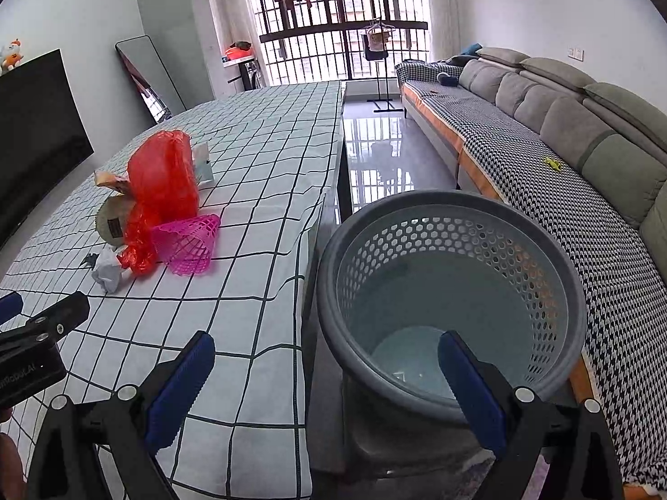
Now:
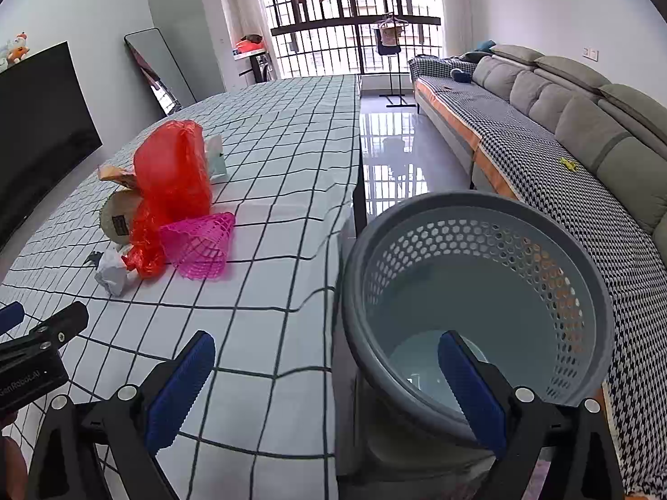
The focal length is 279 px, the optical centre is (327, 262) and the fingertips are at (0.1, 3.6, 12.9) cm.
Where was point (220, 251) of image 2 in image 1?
[206, 250]
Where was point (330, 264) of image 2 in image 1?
[301, 256]
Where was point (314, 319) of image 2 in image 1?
[286, 304]
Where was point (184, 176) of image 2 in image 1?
[174, 182]
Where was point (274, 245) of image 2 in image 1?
[254, 243]
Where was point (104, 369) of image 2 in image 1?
[100, 358]
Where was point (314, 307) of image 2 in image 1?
[286, 294]
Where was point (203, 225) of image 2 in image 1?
[190, 225]
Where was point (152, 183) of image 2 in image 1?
[144, 188]
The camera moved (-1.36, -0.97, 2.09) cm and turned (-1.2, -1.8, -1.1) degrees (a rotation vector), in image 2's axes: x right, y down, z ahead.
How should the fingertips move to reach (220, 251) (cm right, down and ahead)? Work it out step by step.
Same point in image 1: (206, 250)
Lens distortion: small
With the camera's turn undone = (206, 250) rotated by (1.2, 1.8, 1.1) degrees = (216, 242)
Shift in y = 242 - 251 = -9 px, too small to triangulate
Depth by eye ≈ 21.3 cm
Right of the camera ≈ -8.7 cm
Down from the camera ≈ -0.9 cm
From the fingertips = (right, down, depth) - fingertips = (-8.7, -0.9, 21.3) - (0.1, 3.6, 12.9) = (-8.8, -4.5, 8.4) cm
Would the fingertips close on that exact spot? no
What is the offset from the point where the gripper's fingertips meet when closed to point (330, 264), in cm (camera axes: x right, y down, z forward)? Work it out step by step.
Same point in image 1: (301, 256)
Lens distortion: small
With the camera's turn undone = (301, 256) rotated by (1.2, 1.8, 1.1) degrees = (310, 250)
Shift in x = 310 - 330 = -20 px
Pixels from centre = 310 - 327 = -17 px
Depth = (focal length × move right - pixels from centre × move ahead) / shift = (279 × (-1.36) - (-17) × 2.09) / (-20) = (-379.44 - (-35.53)) / (-20) = -343.91 / (-20) = 17.2 cm
Right of the camera = (x - centre x) × depth / focal length = (330 - 327) × 17.2 / 279 = 0.2 cm
Down from the camera = (y - centre y) × depth / focal length = (264 - 262) × 17.2 / 279 = 0.1 cm
From the fingertips = (right, down, depth) - fingertips = (0.2, 0.1, 17.2) - (0.1, 3.6, 12.9) = (0.1, -3.5, 4.3) cm
Would the fingertips close on that exact spot? no
